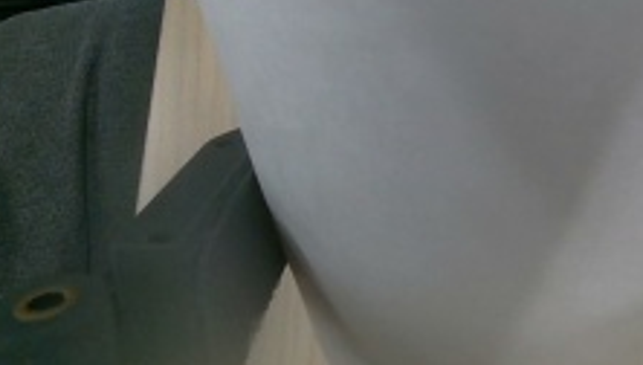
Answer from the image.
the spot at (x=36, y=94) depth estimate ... 31.4 cm
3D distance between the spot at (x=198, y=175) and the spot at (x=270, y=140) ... 1.9 cm
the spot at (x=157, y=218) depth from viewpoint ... 7.5 cm
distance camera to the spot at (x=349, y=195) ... 6.3 cm
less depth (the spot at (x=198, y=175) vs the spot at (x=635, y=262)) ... the spot at (x=635, y=262)
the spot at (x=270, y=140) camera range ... 6.7 cm
